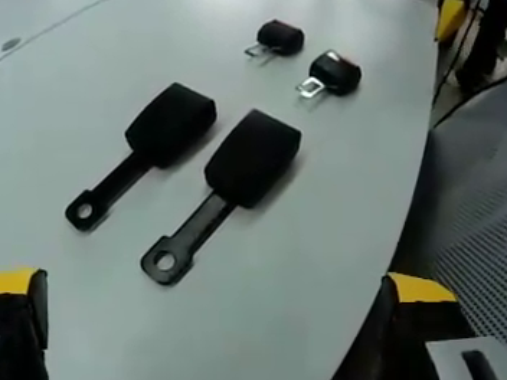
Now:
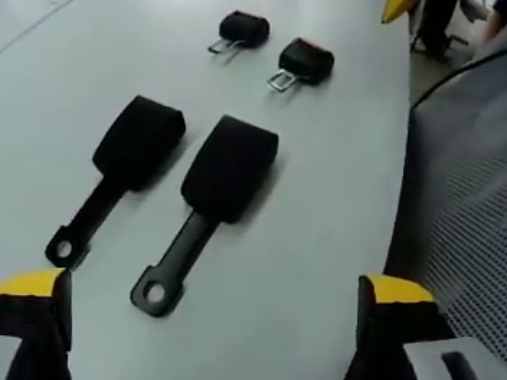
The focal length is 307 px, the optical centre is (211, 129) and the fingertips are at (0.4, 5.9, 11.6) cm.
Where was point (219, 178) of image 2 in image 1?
[241, 165]
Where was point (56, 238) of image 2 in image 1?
[79, 200]
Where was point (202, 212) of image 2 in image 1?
[221, 194]
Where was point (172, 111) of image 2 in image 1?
[205, 100]
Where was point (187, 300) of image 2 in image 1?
[196, 273]
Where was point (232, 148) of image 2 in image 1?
[257, 140]
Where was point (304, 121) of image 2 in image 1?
[328, 127]
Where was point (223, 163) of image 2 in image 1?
[247, 152]
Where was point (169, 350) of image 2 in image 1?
[172, 318]
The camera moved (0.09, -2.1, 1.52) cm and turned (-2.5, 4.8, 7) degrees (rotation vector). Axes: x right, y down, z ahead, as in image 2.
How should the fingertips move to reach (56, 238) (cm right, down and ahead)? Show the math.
Match in image 1: (79, 200)
Lens distortion: too large to triangulate
Estimated depth ≈ 19.5 cm
Right of the camera ≈ -11.4 cm
Down from the camera ≈ 8.0 cm
Offset = (right, down, depth) − fingertips = (-11.4, 8.0, 19.5) − (0.4, 5.9, 11.6) = (-11.8, 2.1, 7.9) cm
If I closed now, would that point be between the fingertips? no
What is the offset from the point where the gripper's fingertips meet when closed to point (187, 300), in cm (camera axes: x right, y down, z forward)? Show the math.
Match in image 1: (196, 273)
Lens distortion: too large to triangulate
Estimated depth ≈ 17.7 cm
Right of the camera ≈ -1.5 cm
Down from the camera ≈ 11.1 cm
Offset = (right, down, depth) − fingertips = (-1.5, 11.1, 17.7) − (0.4, 5.9, 11.6) = (-1.9, 5.2, 6.1) cm
If I closed now, would that point be between the fingertips? no
